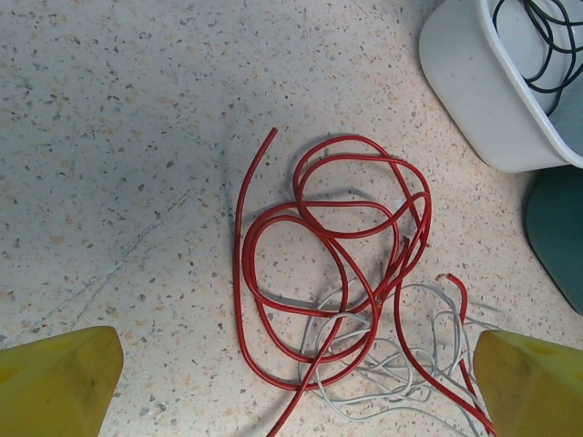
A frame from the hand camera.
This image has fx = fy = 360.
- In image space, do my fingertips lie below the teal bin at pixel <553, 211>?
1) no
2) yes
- 2)
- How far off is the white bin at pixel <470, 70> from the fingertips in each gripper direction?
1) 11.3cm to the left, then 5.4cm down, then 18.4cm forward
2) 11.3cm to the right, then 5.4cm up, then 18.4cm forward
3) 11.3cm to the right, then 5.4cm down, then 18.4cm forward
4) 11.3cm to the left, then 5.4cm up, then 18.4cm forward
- 2)
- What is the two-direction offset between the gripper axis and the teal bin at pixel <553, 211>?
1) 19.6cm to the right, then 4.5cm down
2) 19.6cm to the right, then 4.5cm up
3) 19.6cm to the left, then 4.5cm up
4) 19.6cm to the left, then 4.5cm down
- 1)
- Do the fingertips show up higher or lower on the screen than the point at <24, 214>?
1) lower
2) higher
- 1)
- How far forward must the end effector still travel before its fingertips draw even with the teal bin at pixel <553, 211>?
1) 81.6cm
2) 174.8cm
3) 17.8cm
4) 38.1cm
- 3)
